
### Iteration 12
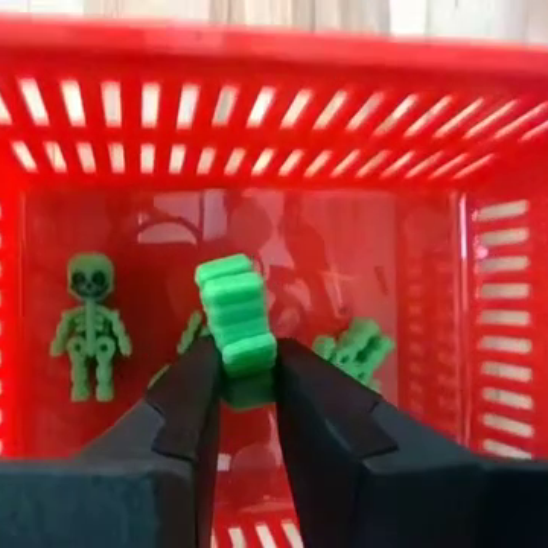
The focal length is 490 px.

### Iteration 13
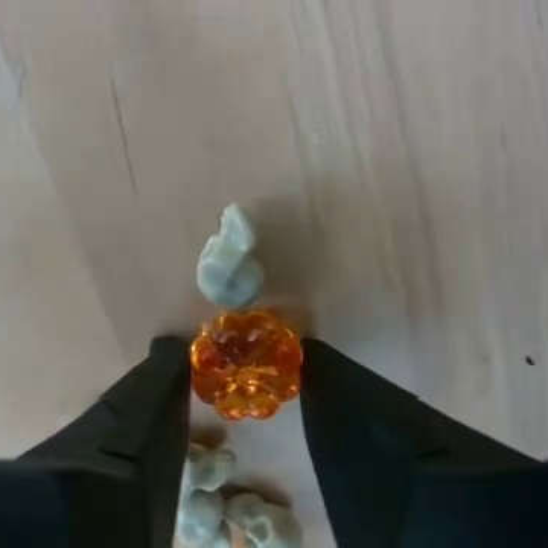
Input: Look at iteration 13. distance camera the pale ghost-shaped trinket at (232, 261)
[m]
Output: It's roughly 0.088 metres from the lens.
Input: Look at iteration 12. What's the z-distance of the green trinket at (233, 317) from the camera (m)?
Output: I'd say 0.090 metres.
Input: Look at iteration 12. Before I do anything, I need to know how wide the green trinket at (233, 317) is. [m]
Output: The green trinket at (233, 317): about 0.011 metres.
